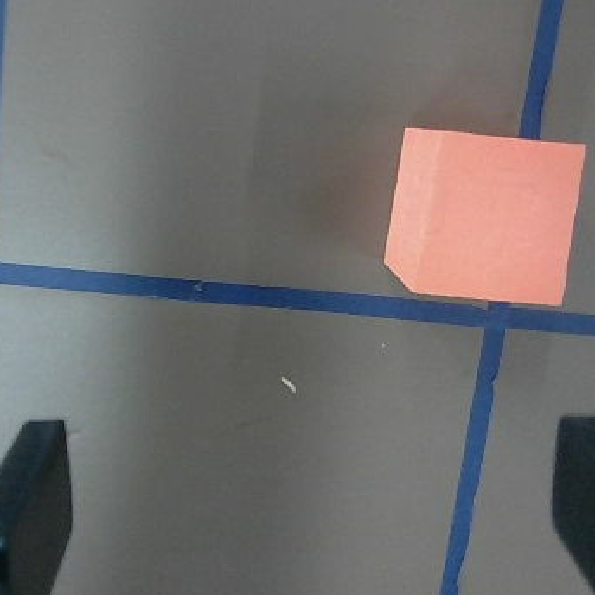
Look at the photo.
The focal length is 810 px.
the orange block horizontal side vs hand: Right.
gripper advance to level with the orange block: 157 mm.
Image up/down needed from the gripper axis for the orange block: Up.
